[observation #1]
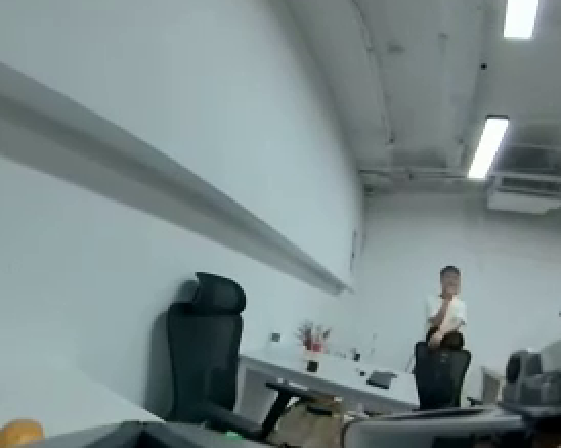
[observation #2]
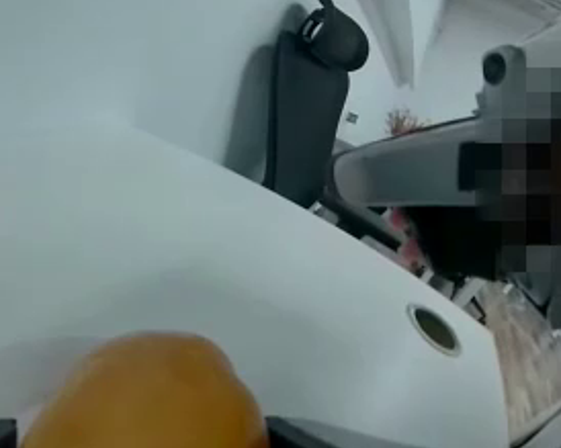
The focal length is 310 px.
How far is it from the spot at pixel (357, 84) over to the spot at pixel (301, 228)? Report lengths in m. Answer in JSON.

{"result_m": 1.50}

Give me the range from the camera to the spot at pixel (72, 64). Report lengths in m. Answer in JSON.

{"result_m": 0.33}

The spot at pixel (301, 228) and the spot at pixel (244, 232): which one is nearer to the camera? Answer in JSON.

{"result": "spot at pixel (244, 232)"}

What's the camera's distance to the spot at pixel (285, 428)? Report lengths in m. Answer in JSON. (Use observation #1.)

{"result_m": 2.40}

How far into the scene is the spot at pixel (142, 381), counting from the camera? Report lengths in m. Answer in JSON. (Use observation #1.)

{"result_m": 1.00}

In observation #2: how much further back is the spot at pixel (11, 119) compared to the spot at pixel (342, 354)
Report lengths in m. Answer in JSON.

{"result_m": 0.07}

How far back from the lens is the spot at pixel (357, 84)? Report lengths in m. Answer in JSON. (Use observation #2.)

{"result_m": 1.64}

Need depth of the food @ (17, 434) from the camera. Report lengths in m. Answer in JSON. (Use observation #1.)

{"result_m": 0.25}

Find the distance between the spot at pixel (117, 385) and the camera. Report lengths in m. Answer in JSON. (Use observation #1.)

{"result_m": 0.89}

